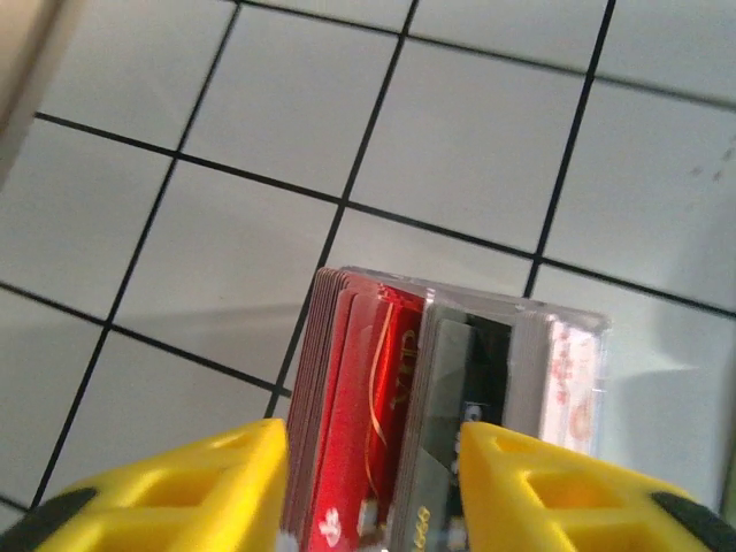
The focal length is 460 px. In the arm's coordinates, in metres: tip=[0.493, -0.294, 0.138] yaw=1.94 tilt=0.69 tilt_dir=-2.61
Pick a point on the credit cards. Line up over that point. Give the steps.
Credit cards: pixel (368, 408)
Where the gripper would land: (395, 417)
Error right in the picture ≈ -0.009 m
Error up in the picture ≈ 0.002 m
Picture right, in the arm's axes = (cos(yaw), sin(yaw)) = (cos(1.94), sin(1.94)) = (-0.361, 0.933)
Picture up, in the arm's axes = (-sin(yaw), cos(yaw)) = (-0.933, -0.361)
Move = error right × picture right + error up × picture up = -0.009 × (-0.361, 0.933) + 0.002 × (-0.933, -0.361) = (0.001, -0.009) m
Target = tip + move = (0.493, -0.294) + (0.001, -0.009) = (0.494, -0.303) m
Distance to move = √(0.001² + (-0.009)²) = 0.009 m
Lined up before the move (within 0.02 m)? 0.009 < 0.02, so yes
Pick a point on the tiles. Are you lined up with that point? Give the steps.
Tiles: pixel (173, 288)
Where the gripper would land: (395, 417)
Error right in the picture ≈ -0.121 m
Error up in the picture ≈ 0.059 m
Picture right, in the arm's axes = (cos(yaw), sin(yaw)) = (cos(1.94), sin(1.94)) = (-0.361, 0.933)
Picture up, in the arm's axes = (-sin(yaw), cos(yaw)) = (-0.933, -0.361)
Move = error right × picture right + error up × picture up = -0.121 × (-0.361, 0.933) + 0.059 × (-0.933, -0.361) = (-0.011, -0.134) m
Target = tip + move = (0.493, -0.294) + (-0.011, -0.134) = (0.482, -0.428) m
Distance to move = √((-0.011)² + (-0.134)²) = 0.134 m
Lined up (within 0.02 m)? 0.134 ≥ 0.02, so no
